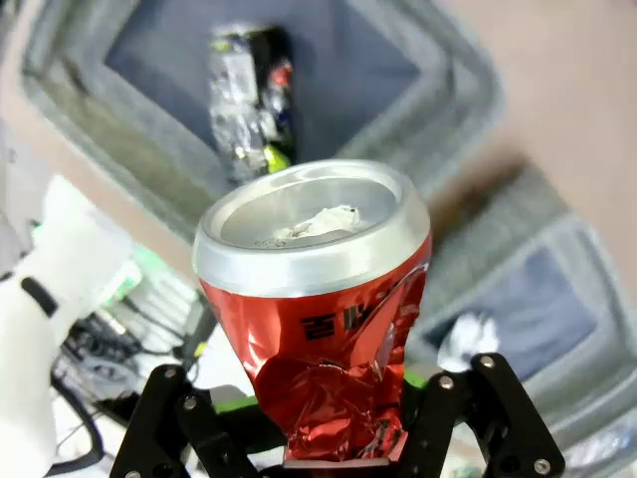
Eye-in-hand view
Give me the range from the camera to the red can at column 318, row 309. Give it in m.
Roughly 0.077 m

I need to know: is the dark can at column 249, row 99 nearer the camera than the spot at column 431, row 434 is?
Nope

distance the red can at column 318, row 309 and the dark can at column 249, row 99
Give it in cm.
Roughly 18.6 cm

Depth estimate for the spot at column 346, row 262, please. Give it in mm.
Roughly 75 mm

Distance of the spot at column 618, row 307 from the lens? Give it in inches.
Roughly 11.1 in

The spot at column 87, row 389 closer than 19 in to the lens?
Nope

